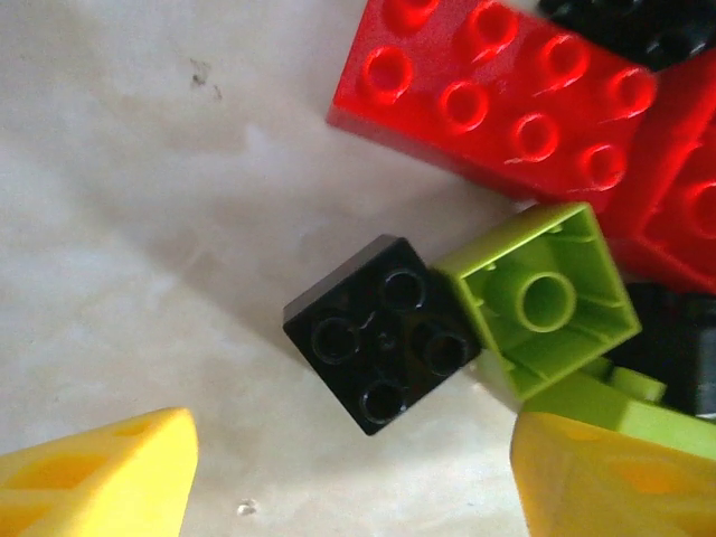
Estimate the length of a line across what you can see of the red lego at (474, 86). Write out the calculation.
True span ≈ 6.1 cm
Edge pixels: (355, 39), (630, 148)
Span in the image = √((630 − 355)² + (148 − 39)²) = 296 px
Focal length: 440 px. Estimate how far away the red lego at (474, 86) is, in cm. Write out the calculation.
Distance = focal length × true span / span in the image = 440 × 6.1 / 296 = 9.1 cm
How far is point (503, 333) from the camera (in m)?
0.11
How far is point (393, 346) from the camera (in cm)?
9.1
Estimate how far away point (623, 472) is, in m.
0.07
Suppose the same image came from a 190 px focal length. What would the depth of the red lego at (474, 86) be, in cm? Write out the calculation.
Distance = focal length × true span / span in the image = 190 × 6.1 / 296 = 3.9 cm
